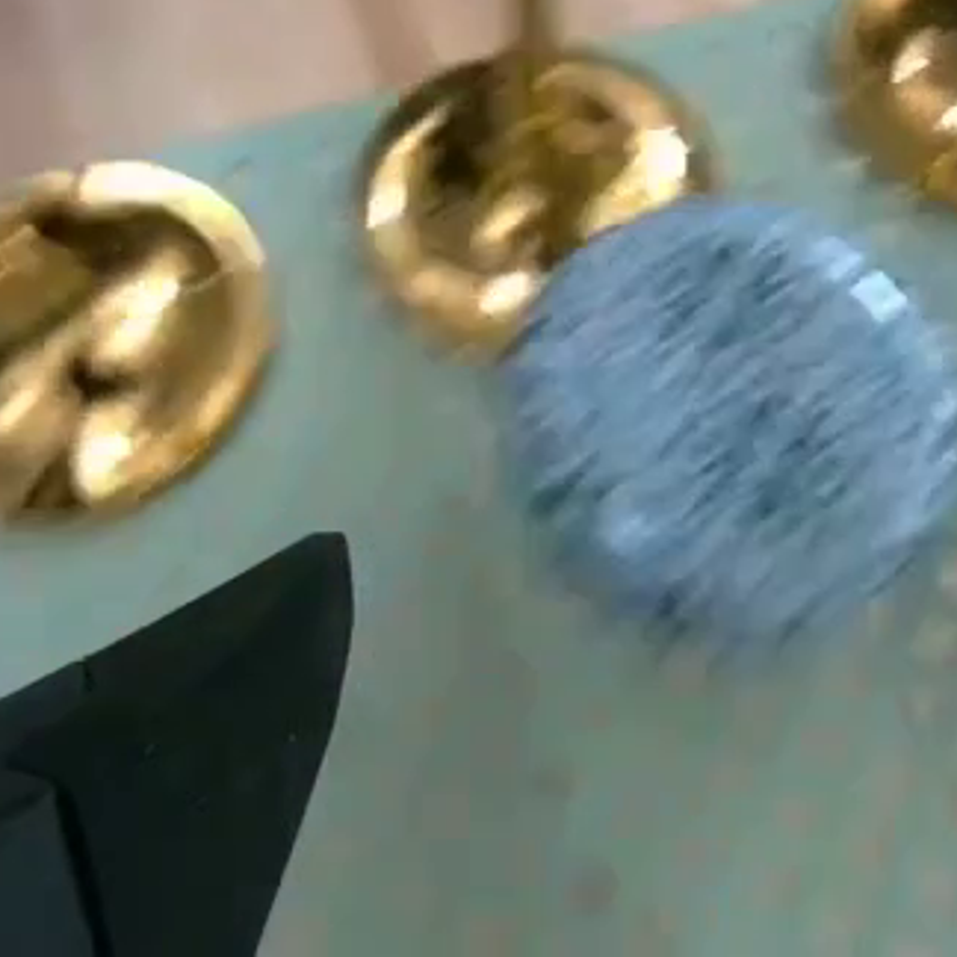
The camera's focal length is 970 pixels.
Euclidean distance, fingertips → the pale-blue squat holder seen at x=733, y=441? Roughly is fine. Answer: ~0.02 metres.
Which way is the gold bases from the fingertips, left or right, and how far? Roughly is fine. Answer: 0.10 metres to the left.
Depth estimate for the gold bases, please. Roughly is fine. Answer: ~0.16 metres.
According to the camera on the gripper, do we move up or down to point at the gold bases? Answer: Up.
